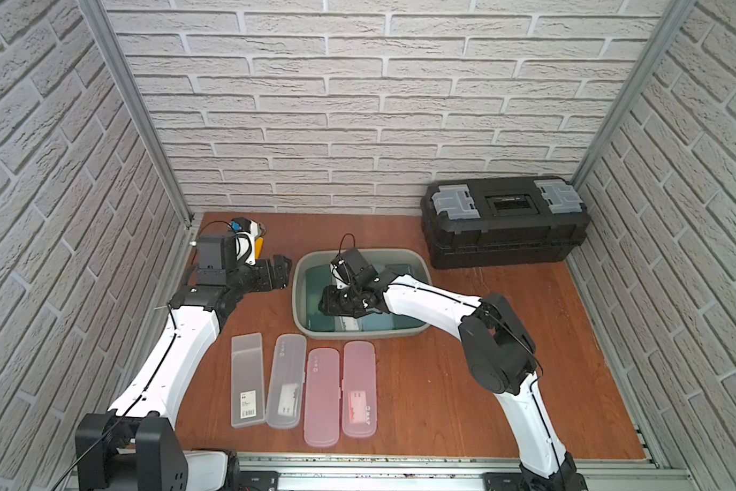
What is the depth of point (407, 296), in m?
0.683
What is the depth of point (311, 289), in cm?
104.3
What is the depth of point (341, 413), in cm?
84.5
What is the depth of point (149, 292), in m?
1.065
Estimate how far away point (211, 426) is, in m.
0.839
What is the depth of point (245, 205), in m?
1.237
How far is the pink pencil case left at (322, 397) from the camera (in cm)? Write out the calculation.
Endpoints: (322, 347), (322, 447)
Actual size ≈ 22.0 cm
Apparent size = 447 - 347 = 100 px
Focal length ≈ 390 px
Distance = focal length × actual size / apparent size = 390 × 22.0 / 100 = 85.8 cm
